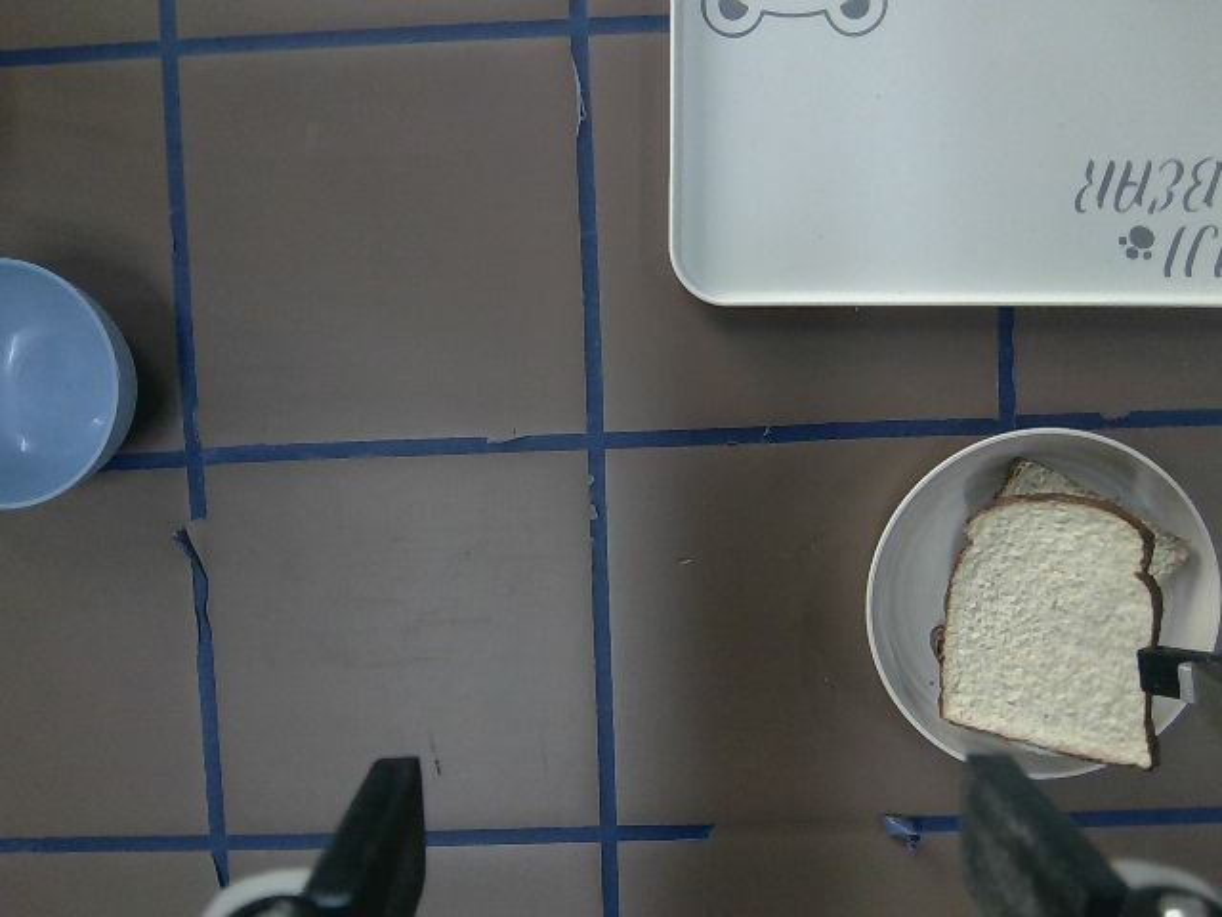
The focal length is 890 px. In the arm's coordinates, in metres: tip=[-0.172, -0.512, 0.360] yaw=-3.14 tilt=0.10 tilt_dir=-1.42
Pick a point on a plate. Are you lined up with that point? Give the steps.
Plate: at (919, 549)
Going straight down, the gripper lands at: (652, 549)
Error right in the image: about 0.155 m
Error up in the image: about -0.002 m
Image right, in the arm's axes = (cos(yaw), sin(yaw)) = (cos(-3.14), sin(-3.14)) = (-1.000, -0.002)
Image up, in the arm's axes = (-sin(yaw), cos(yaw)) = (0.002, -1.000)
Move = error right * image right + error up * image up = 0.155 * (-1.000, -0.002) + (-0.002) * (0.002, -1.000) = (-0.155, 0.002) m
Goal = tip + move = (-0.172, -0.512) + (-0.155, 0.002) = (-0.327, -0.510) m
Distance to move = sqrt((-0.155)^2 + 0.002^2) = 0.155 m
Lined up (within 0.02 m)? 0.155 >= 0.02, so no
